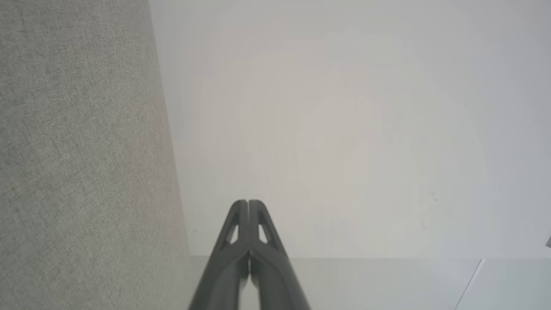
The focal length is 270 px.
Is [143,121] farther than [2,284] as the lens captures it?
Yes

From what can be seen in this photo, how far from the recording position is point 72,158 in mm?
174

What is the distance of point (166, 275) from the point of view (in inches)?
13.68

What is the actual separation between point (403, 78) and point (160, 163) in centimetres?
43.1

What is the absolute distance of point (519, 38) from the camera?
1.574 ft

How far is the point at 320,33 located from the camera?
0.475 meters

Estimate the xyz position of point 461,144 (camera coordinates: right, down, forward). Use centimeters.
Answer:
(35.6, -2.0, 54.7)

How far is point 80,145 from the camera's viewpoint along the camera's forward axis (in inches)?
7.19

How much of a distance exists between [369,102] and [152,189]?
1.322 ft

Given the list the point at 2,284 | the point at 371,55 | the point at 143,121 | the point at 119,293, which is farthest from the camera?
the point at 371,55

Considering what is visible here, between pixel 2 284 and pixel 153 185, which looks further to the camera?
pixel 153 185

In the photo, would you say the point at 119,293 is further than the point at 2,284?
Yes

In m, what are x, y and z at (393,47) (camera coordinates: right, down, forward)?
(0.199, -0.183, 0.480)

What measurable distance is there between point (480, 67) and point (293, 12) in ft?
1.110

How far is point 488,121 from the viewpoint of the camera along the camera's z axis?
1.733 feet

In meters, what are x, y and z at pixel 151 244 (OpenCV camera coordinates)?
(-0.143, 0.104, 0.298)

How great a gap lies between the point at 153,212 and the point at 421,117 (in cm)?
49.0

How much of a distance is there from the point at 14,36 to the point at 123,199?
0.150 m

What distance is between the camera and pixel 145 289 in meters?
0.281

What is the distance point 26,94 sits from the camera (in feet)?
0.458

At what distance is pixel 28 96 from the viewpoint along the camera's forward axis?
141 millimetres

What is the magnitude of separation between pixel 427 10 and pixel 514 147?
318 millimetres

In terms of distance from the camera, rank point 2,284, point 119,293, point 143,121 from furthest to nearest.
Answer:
point 143,121 > point 119,293 > point 2,284
